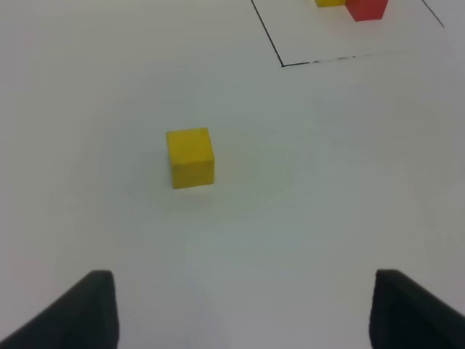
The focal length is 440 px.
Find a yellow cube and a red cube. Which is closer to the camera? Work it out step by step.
Yellow cube: pixel (189, 145), depth: about 40.9 cm
Red cube: pixel (364, 10), depth: about 59.9 cm
Comparison: 40.9 < 59.9
Answer: yellow cube
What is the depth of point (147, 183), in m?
0.435
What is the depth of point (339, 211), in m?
0.422
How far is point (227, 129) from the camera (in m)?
0.481
